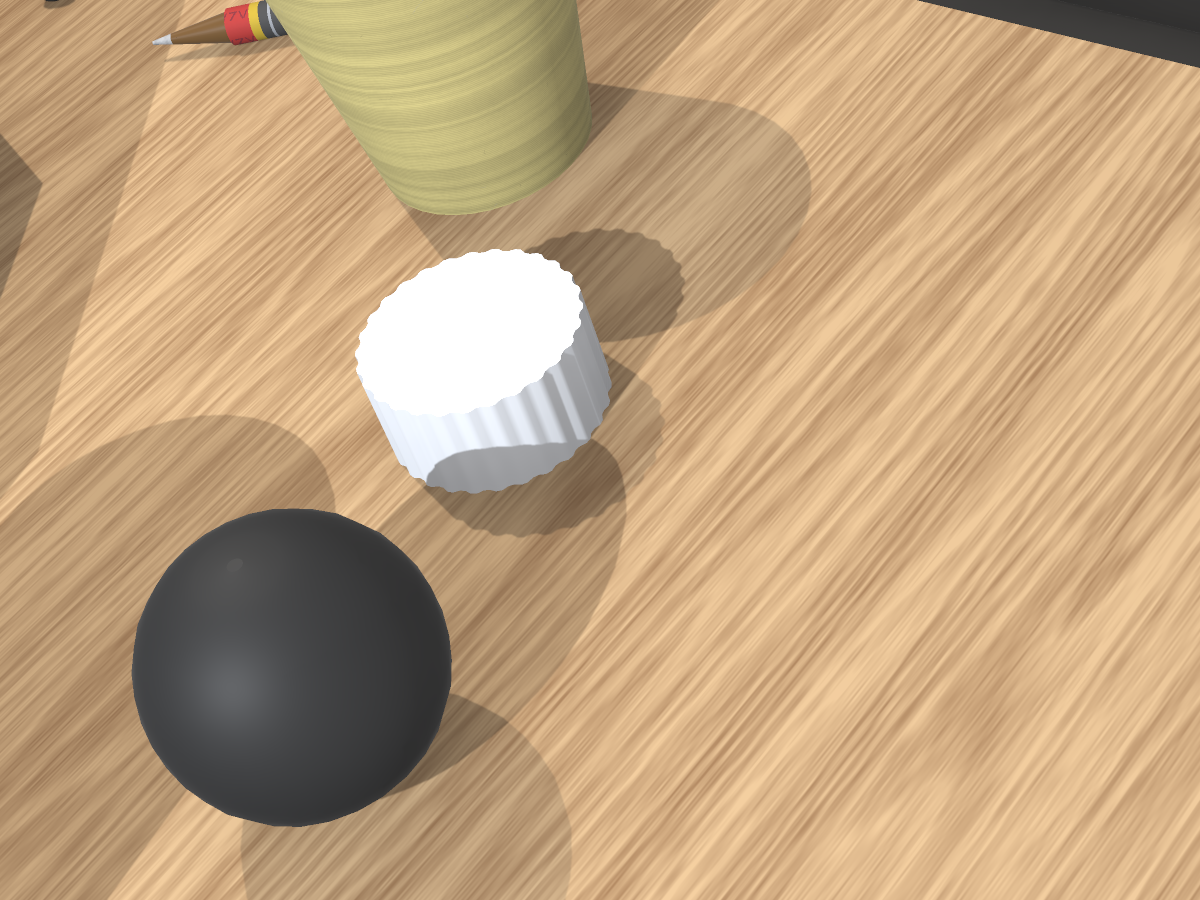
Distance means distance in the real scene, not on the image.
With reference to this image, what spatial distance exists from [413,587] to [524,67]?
153 millimetres

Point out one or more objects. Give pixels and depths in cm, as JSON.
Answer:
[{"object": "ball", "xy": [291, 667], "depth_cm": 36.3}]

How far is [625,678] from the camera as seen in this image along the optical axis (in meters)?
0.407

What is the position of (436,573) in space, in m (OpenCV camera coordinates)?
(-0.033, 0.025, 0.438)

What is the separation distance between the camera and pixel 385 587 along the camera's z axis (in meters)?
0.376

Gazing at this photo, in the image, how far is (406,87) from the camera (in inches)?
18.96

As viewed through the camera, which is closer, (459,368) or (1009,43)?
(459,368)

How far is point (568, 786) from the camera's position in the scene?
0.393 metres

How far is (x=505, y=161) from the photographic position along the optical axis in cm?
50.4

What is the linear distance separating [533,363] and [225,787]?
0.368ft

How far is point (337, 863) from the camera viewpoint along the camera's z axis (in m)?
0.395

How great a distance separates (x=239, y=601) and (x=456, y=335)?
0.102m

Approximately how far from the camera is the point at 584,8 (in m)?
0.562

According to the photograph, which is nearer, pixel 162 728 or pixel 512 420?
pixel 162 728

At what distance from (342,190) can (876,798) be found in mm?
231

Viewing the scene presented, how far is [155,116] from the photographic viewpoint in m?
0.580

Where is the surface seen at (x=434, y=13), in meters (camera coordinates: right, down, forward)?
(-0.035, -0.093, 0.465)
